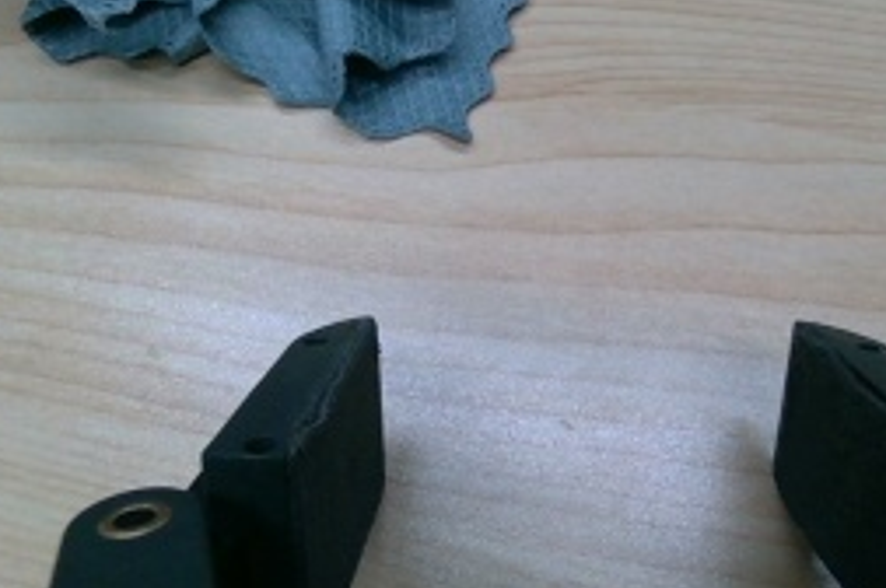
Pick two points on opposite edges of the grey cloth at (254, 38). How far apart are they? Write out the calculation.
Real size ≈ 9.4 cm
Opposite edges: (33, 38), (509, 38)
Size in the image = 509 - 33 = 476 px
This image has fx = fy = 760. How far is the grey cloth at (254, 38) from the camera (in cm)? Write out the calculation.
Depth = focal length × real size / size in the image = 760 × 9.4 / 476 = 15.0 cm
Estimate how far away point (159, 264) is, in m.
0.124
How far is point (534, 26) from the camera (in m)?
0.153
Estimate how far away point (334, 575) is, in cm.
7.4
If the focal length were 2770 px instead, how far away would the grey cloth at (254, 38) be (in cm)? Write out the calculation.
Depth = focal length × real size / size in the image = 2770 × 9.4 / 476 = 54.7 cm
